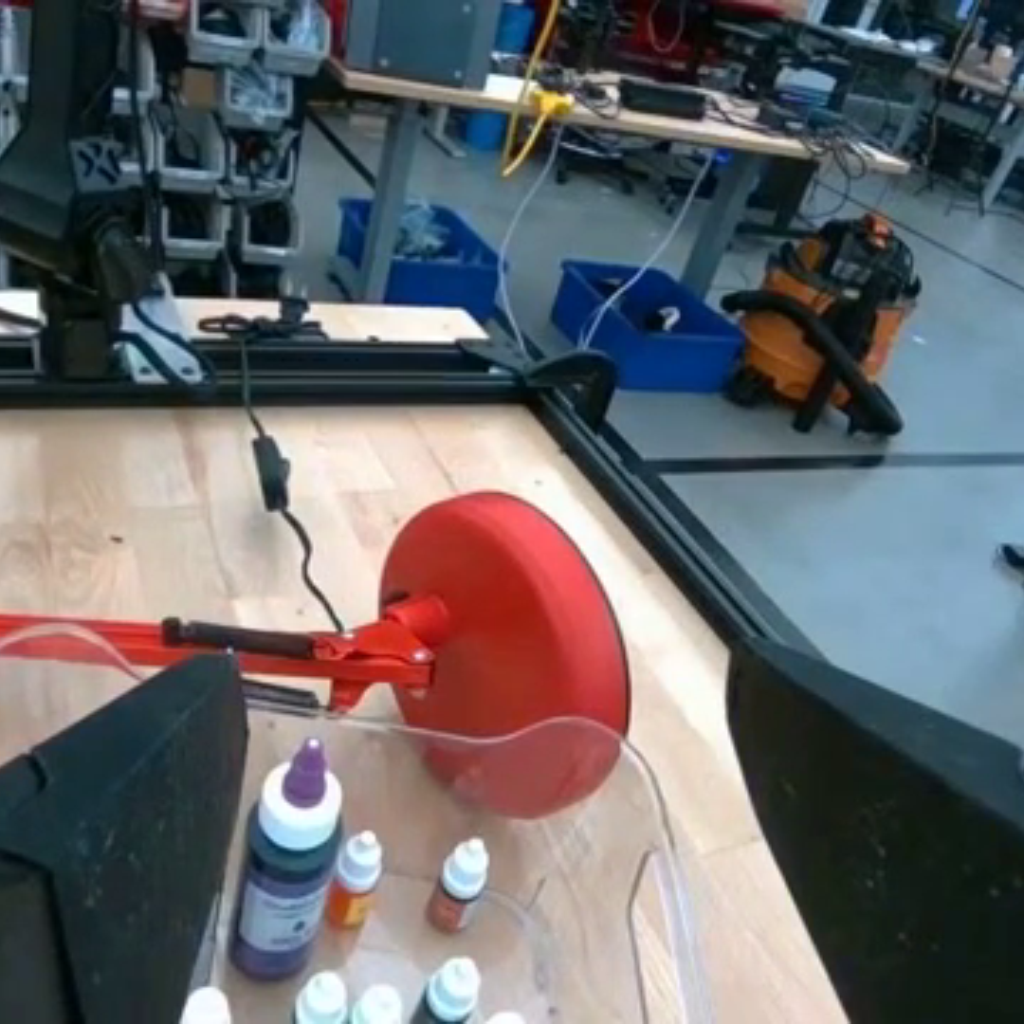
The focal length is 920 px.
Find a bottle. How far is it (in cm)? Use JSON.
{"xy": [294, 823], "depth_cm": 31.3}
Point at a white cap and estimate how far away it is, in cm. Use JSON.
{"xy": [465, 866], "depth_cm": 38.2}
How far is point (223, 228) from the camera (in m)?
2.473
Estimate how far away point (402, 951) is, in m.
0.382
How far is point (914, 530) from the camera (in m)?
2.662
